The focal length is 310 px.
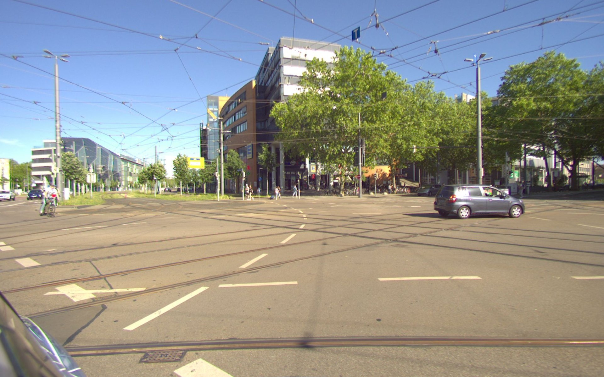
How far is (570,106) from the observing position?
4506cm

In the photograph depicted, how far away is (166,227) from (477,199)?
13688 mm

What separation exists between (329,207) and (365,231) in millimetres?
13070

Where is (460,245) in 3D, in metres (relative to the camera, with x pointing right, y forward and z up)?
(4.27, 8.23, -1.48)

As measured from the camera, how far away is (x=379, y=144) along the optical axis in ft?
138

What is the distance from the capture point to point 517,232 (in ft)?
34.0

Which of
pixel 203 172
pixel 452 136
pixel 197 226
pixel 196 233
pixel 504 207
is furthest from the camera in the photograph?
pixel 203 172

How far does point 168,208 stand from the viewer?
24723 millimetres

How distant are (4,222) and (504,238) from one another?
20675mm

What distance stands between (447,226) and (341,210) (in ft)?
32.4

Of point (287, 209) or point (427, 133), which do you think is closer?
point (287, 209)

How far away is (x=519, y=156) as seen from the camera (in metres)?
39.3

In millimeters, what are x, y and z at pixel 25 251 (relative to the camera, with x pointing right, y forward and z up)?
(-6679, 7696, -1537)

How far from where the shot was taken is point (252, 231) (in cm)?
1126

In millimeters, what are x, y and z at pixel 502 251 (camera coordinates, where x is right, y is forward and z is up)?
(4850, 7420, -1472)

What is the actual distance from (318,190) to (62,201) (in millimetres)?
46240

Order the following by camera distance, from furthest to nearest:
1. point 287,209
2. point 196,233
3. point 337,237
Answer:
point 287,209 → point 196,233 → point 337,237

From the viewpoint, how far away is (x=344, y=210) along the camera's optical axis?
71.1 ft

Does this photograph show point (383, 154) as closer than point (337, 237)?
No

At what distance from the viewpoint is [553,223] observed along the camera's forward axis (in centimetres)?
1293

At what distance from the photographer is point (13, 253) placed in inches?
296

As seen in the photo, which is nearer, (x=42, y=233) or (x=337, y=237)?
(x=337, y=237)

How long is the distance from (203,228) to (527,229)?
467 inches
